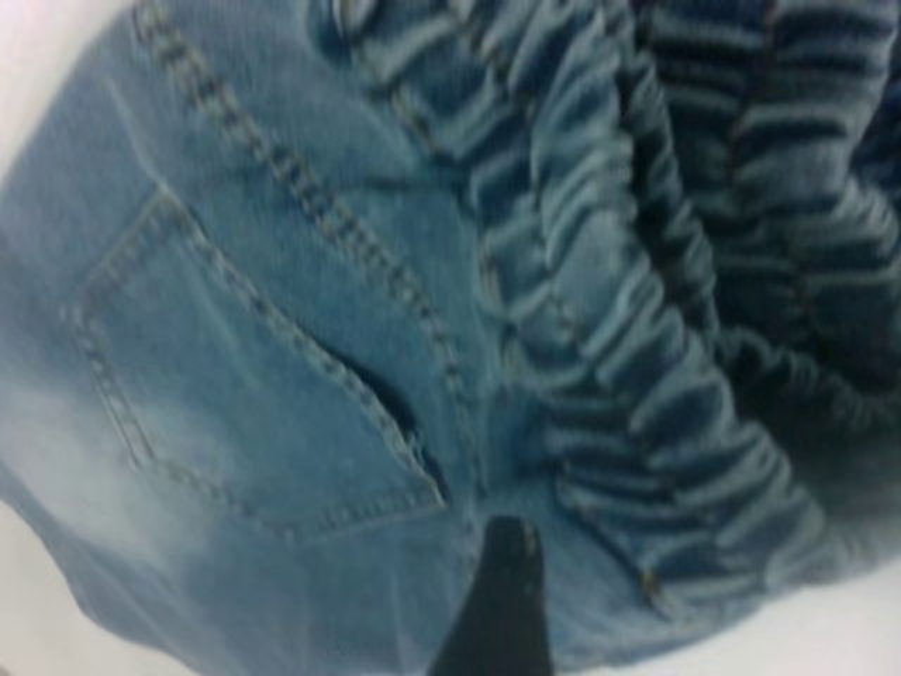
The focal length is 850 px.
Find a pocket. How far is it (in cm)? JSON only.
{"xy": [230, 404], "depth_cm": 28.4}
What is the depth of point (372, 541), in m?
0.288
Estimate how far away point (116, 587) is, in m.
0.433
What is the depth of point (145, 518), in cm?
36.5
